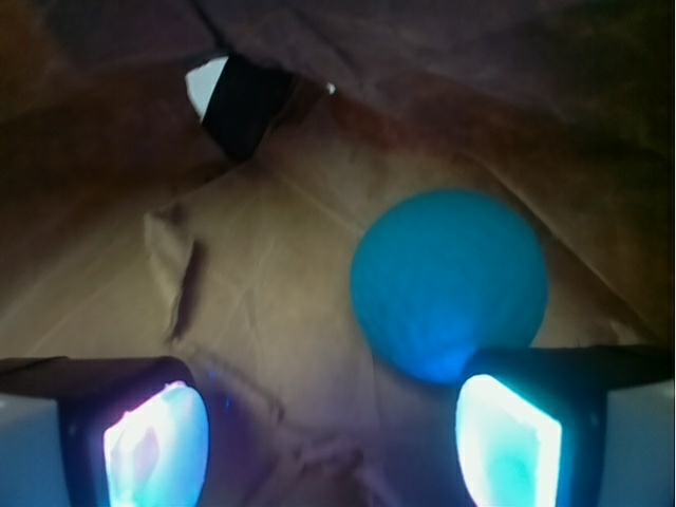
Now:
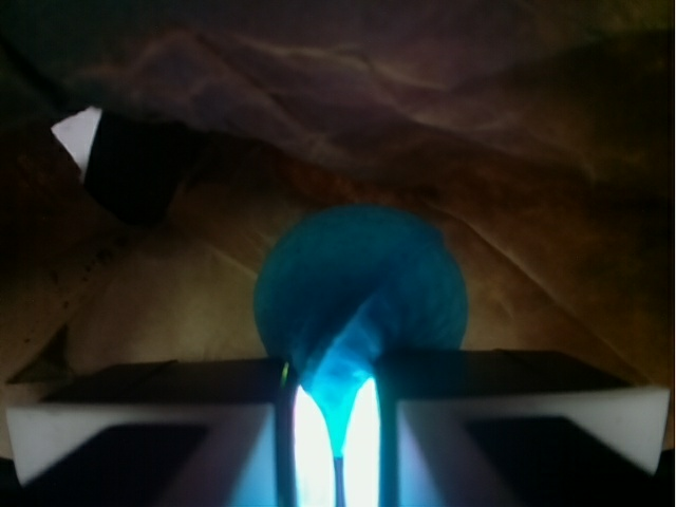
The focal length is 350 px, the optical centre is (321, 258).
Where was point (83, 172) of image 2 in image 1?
[203, 114]
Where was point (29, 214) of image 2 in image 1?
[161, 143]
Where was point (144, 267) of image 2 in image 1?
[237, 189]
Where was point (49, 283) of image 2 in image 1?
[170, 194]
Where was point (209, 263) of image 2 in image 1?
[284, 190]
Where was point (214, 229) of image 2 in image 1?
[291, 165]
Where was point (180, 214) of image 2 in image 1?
[266, 153]
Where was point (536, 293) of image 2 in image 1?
[540, 228]
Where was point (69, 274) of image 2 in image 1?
[184, 189]
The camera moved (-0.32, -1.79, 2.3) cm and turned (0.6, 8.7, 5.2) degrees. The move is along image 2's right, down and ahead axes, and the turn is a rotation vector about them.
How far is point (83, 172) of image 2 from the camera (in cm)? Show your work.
In image 1: (203, 114)
Lens distortion: too large to triangulate
Estimated depth: about 6.8 cm
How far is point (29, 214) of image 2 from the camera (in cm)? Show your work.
In image 1: (161, 143)
Lens distortion: too large to triangulate
Estimated depth: about 6.6 cm
